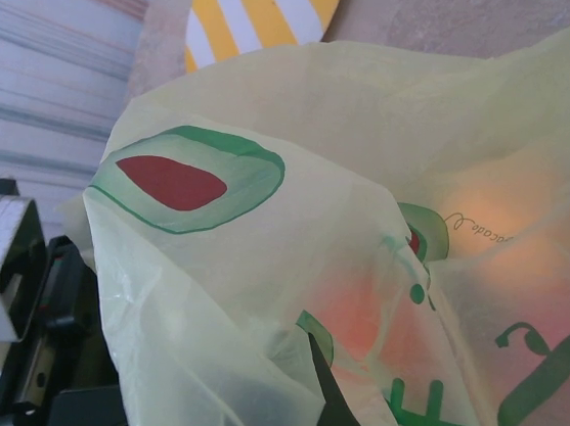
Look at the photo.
Q1. From the camera's point of view, which is nearer: the surface at x=569, y=280 or the surface at x=34, y=15?
A1. surface at x=569, y=280

Q2. From the camera's point of view, which is nearer: the surface at x=532, y=179 or the surface at x=13, y=368?
A2. surface at x=13, y=368

Q3. From the camera's point of view, which is nearer: the surface at x=442, y=182 or the surface at x=234, y=9?
A3. surface at x=442, y=182

Q4. Depth estimate for the surface at x=86, y=72, please. [millimetres] Just the number.
A4. 660

Q5. Roughly how far is the surface at x=13, y=368 from the surface at x=532, y=179 in the actual scene? [millimetres] Just the number.
A5. 267

